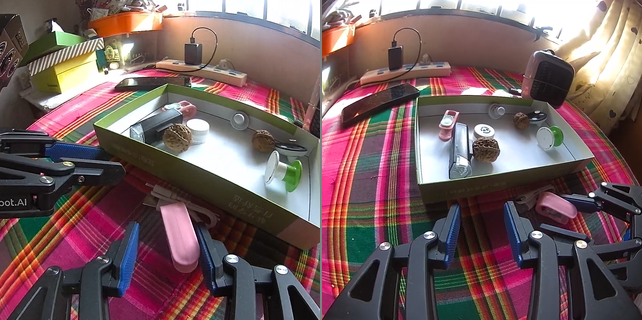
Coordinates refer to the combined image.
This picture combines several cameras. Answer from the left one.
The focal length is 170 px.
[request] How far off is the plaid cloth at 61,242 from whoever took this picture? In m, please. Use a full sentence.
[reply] The depth of the plaid cloth at 61,242 is 0.122 m.
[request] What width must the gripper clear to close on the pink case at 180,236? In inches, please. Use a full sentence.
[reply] In reality, the pink case at 180,236 is 0.7 in wide.
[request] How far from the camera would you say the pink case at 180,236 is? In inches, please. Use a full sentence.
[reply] In camera coordinates, the pink case at 180,236 has a depth of 4.1 in.
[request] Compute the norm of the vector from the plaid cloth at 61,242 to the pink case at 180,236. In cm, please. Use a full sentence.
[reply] Measured in 3D, the distance from the plaid cloth at 61,242 to the pink case at 180,236 is 10.3 cm.
